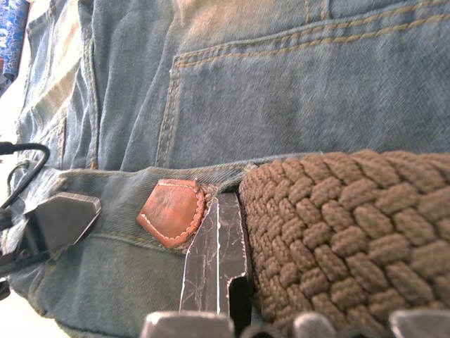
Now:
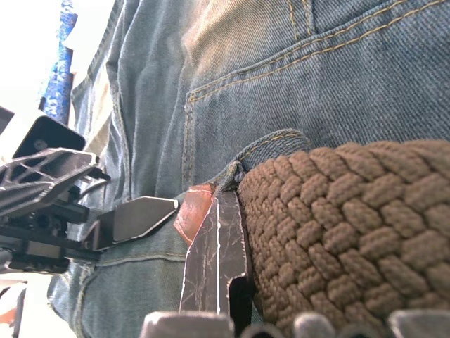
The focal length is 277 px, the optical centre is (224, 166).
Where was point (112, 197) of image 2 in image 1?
[73, 155]
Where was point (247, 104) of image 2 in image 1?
[245, 81]
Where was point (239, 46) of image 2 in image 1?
[241, 15]
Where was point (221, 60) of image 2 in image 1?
[218, 27]
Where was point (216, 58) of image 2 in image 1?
[213, 23]
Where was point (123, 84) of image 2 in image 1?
[98, 31]
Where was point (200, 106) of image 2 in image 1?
[188, 74]
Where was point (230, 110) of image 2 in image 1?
[223, 84]
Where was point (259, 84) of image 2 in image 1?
[261, 62]
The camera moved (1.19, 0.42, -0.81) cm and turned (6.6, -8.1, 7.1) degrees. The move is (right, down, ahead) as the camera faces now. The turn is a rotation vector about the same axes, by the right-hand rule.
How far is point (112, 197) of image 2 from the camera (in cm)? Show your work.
Match in image 1: (73, 155)
Lens distortion: small
Without the rotation = (73, 155) rotated by (-6.6, 8.1, -7.1) degrees = (121, 202)
Shift in x = 121 − 112 = 9 px, too small to triangulate
Depth ≈ 27.2 cm
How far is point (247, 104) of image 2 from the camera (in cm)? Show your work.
Match in image 1: (245, 81)
Lens distortion: small
Without the rotation = (245, 81) rotated by (-6.6, 8.1, -7.1) degrees = (275, 109)
Shift in x = 275 − 247 = 28 px
Pixels from centre = 275 − 224 = 51 px
Depth = (focal length × move right − pixels from centre × move ahead) / shift = (277 × 1.19 − 51 × (-0.81)) / 28 = (329.63 − (-41.31)) / 28 = 370.94 / 28 = 13.2 cm
